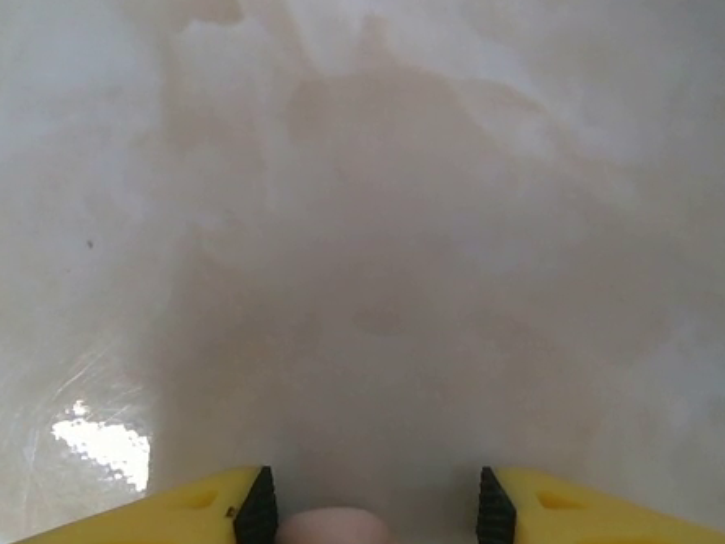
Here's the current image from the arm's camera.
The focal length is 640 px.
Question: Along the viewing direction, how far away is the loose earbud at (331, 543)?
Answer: 8.7 cm

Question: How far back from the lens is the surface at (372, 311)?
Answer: 9.1 cm

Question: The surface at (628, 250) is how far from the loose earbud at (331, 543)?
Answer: 5.7 cm

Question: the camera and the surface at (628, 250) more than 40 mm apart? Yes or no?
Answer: yes

